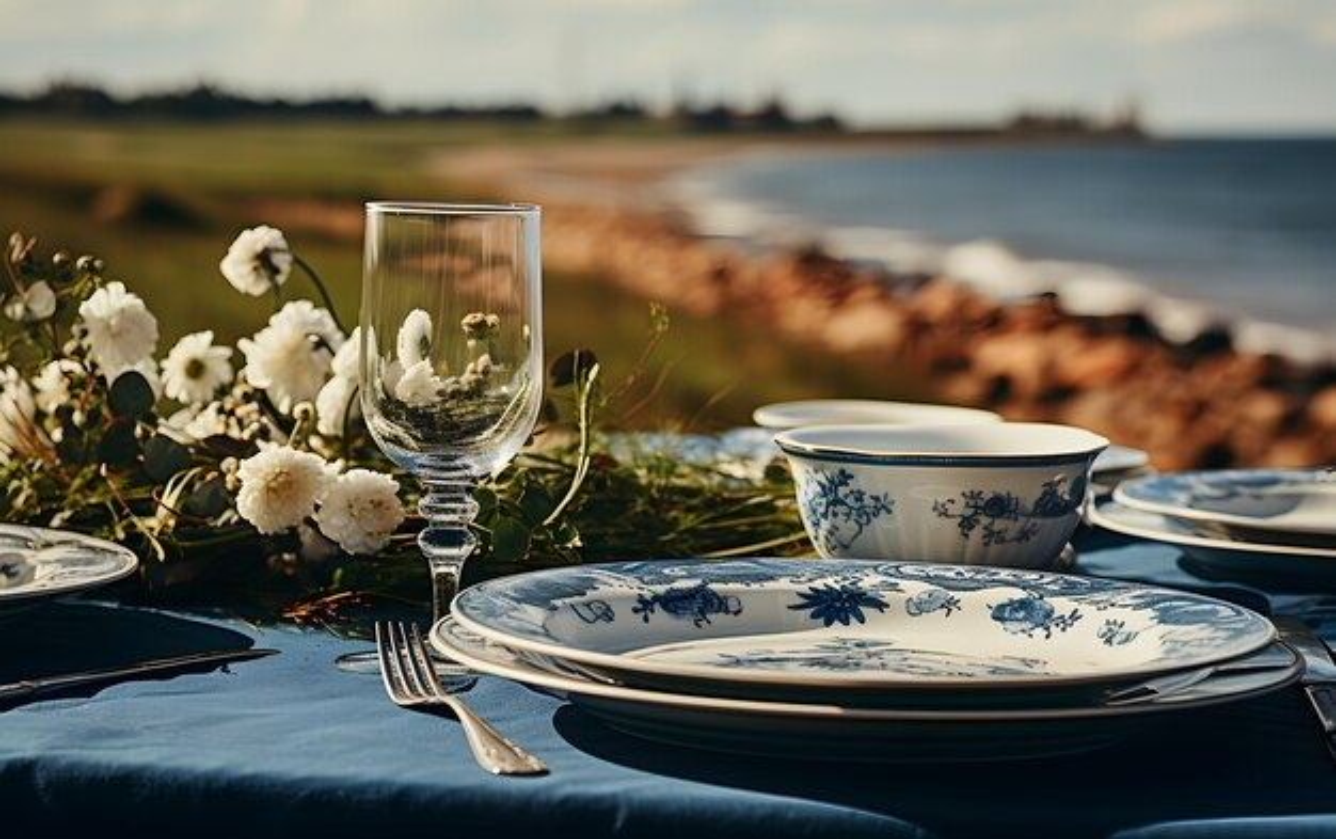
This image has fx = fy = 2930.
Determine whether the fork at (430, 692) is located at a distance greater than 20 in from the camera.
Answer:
yep
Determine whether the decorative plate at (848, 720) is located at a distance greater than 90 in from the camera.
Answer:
nope
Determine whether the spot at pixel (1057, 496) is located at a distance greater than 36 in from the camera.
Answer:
yep
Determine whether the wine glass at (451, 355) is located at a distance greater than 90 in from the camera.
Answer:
nope
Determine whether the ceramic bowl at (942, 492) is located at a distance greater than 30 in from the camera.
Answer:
yep
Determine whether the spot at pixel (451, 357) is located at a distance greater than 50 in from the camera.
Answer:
nope
